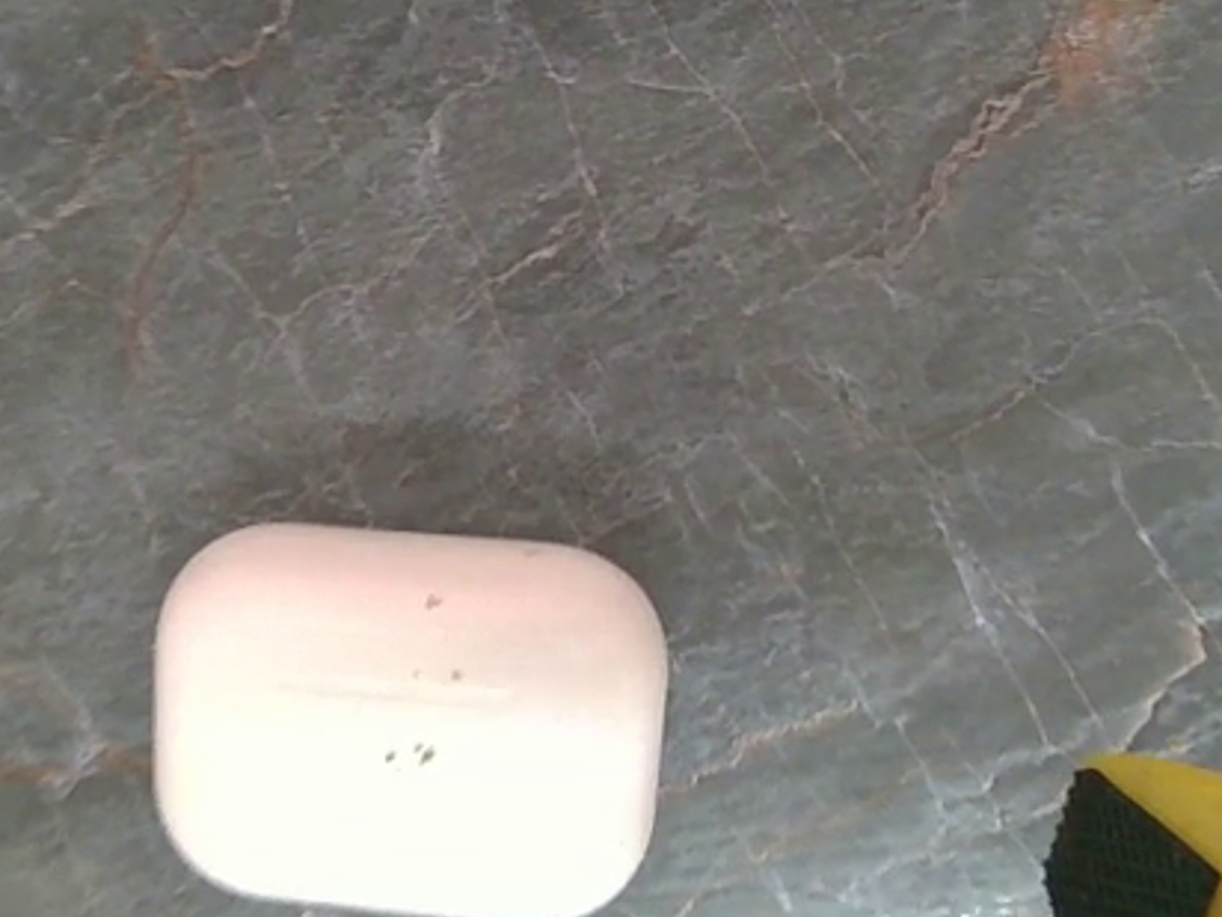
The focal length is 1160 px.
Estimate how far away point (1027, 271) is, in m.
0.139
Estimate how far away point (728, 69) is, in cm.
14.1
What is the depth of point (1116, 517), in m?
0.139
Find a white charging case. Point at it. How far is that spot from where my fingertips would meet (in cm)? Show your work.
Where the fingertips would meet: at (500, 806), depth ≈ 9.3 cm
White charging case: at (410, 719), depth ≈ 12.8 cm
Ahead = object depth − fingertip depth = 12.8 − 9.3 = 3.5 cm
Right of the fingertips ≈ -1.0 cm
Down from the fingertips ≈ 0.3 cm
Distance = √(ahead² + right² + down²) = √(3.5² + (-1.0)² + 0.3²) = 3.7 cm
